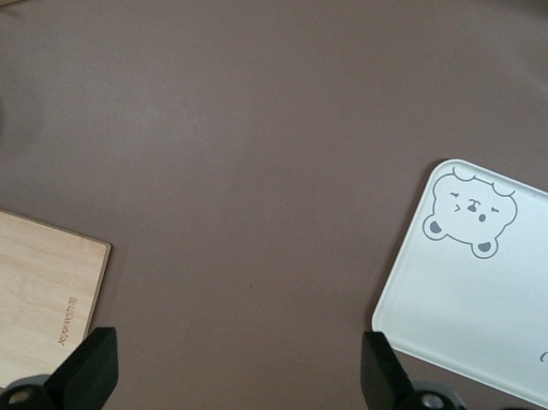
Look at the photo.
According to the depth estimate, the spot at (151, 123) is 56.1 centimetres from the camera.
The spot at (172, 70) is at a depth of 55.6 centimetres.
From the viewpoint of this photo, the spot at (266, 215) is 56.4 centimetres away.
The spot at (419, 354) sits 56.4 centimetres from the camera.
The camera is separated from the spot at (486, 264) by 55.7 centimetres.
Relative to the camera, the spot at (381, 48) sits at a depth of 54.8 centimetres.
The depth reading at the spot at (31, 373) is 57.1 centimetres.
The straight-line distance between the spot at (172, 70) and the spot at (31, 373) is 46.3 centimetres.
